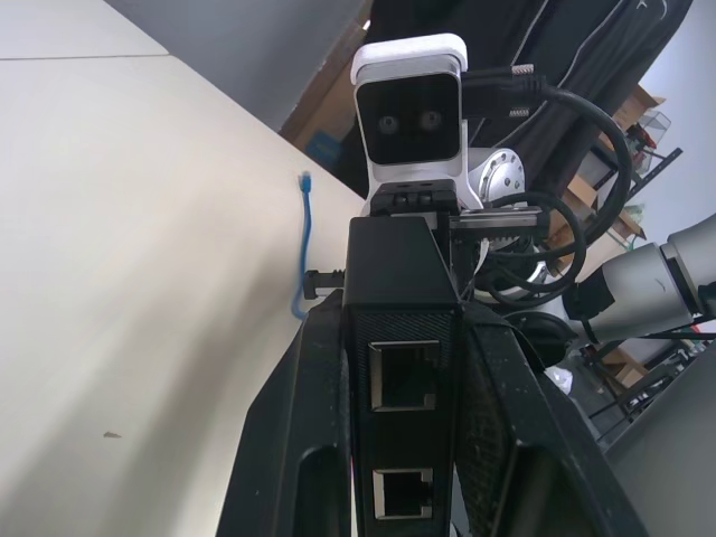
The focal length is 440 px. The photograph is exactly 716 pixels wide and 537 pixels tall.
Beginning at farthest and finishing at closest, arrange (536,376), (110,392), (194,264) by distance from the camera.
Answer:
(194,264) > (110,392) > (536,376)

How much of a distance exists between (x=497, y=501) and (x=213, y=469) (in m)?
0.176

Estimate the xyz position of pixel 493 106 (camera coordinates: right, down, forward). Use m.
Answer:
(0.055, -0.067, 0.179)

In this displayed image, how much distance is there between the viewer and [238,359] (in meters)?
0.263

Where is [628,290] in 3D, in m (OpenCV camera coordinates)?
(0.205, 0.015, 0.332)

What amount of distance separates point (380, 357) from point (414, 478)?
0.025 meters

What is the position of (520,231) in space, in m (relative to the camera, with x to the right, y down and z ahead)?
(0.074, -0.018, 0.199)

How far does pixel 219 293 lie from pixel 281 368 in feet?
0.774

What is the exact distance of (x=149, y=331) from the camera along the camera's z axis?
234 mm

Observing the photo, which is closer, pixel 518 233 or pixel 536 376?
pixel 536 376

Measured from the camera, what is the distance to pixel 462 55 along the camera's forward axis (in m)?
0.166

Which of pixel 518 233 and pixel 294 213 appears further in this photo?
pixel 294 213

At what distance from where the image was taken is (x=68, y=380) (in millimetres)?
186

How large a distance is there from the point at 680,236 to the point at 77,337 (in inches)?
15.67

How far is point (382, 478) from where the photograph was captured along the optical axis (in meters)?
0.081

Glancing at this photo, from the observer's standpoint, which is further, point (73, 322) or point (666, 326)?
point (666, 326)

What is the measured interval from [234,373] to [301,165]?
0.408 m

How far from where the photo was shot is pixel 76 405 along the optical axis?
0.595 feet

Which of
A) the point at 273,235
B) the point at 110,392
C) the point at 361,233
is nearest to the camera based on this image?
the point at 361,233

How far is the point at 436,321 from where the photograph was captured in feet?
0.240

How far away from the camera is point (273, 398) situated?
0.215 ft

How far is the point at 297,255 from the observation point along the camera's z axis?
0.408 metres

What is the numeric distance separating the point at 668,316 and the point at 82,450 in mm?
374
